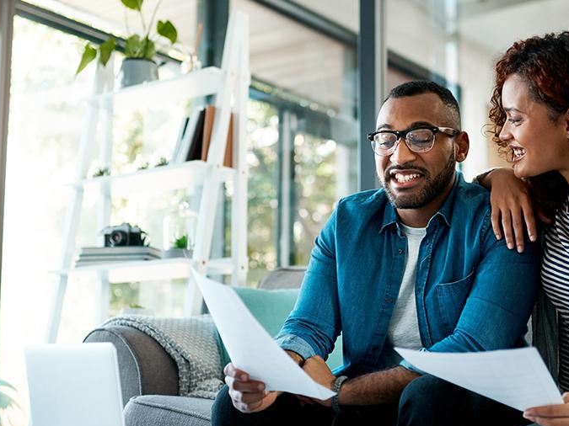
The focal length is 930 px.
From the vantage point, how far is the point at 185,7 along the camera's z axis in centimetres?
364

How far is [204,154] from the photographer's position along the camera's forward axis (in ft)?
10.2

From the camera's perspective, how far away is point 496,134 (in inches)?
69.8

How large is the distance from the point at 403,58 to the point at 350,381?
59.0 inches

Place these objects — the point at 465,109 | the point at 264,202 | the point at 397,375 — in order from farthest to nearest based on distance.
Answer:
the point at 264,202
the point at 465,109
the point at 397,375

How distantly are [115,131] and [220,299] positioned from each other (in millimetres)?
2590

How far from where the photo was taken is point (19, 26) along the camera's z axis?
384 cm

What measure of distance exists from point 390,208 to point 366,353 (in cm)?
31

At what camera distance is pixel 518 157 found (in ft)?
5.38

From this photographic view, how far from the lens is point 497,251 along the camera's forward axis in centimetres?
166

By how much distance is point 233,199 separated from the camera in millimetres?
3149

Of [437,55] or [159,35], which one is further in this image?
[159,35]

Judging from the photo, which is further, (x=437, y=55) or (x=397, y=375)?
(x=437, y=55)

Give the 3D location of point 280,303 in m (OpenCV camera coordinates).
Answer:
(-0.01, 0.24, 2.45)

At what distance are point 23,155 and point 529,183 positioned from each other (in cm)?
257

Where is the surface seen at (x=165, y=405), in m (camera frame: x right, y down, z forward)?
(-0.26, 0.42, 2.02)

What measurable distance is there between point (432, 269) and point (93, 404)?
0.74 m

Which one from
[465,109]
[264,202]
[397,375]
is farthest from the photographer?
[264,202]

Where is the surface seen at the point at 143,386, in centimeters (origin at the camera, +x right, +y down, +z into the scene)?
(-33, 41, 219)

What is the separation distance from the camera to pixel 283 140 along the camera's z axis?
3419 mm

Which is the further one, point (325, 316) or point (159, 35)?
point (159, 35)

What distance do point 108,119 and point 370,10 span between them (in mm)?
1155

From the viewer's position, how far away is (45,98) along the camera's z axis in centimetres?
378
